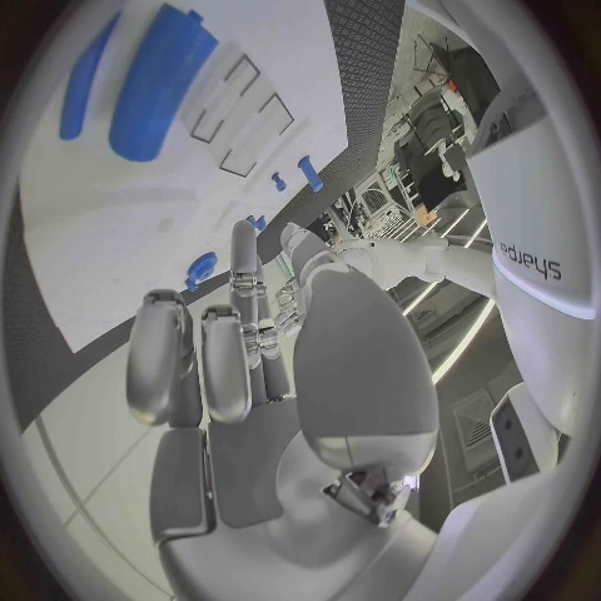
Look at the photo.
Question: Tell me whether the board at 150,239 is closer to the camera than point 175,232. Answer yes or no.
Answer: Yes.

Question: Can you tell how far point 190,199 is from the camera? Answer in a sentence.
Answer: I'd say 0.139 m.

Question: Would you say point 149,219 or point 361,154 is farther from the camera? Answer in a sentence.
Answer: It's point 361,154.

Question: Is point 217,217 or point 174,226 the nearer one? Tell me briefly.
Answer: Point 174,226, it seems.

